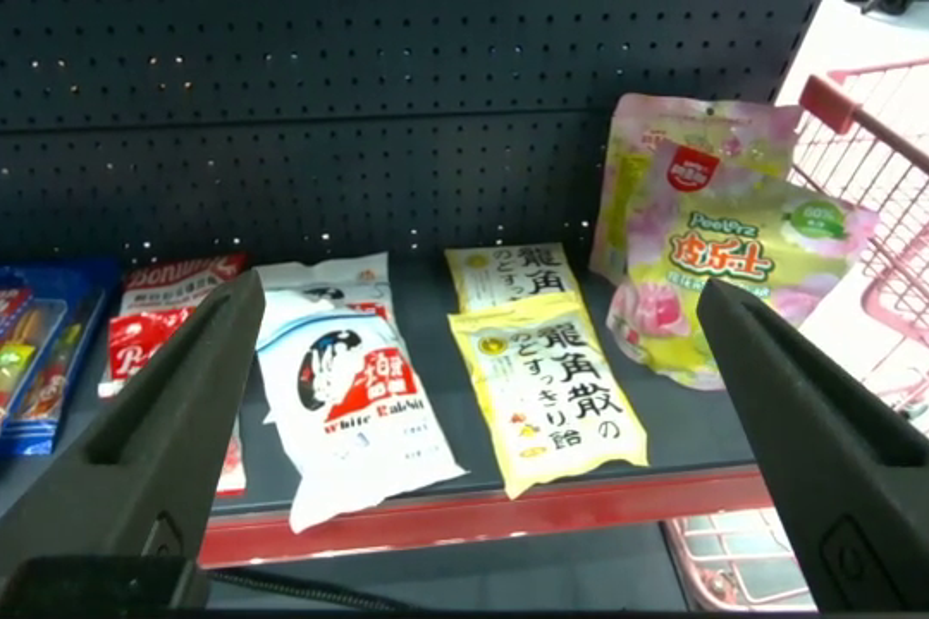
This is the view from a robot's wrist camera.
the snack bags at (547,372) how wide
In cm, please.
10.6 cm
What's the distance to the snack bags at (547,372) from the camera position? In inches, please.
16.9 in
